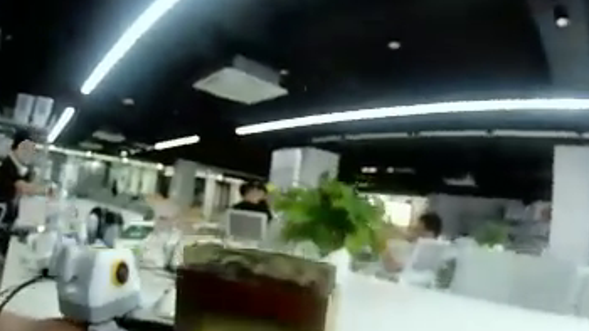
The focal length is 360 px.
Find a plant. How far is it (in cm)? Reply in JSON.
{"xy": [328, 215], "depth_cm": 99.8}
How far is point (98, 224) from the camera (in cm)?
92.9
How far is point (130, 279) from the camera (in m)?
0.310
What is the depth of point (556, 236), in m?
4.304
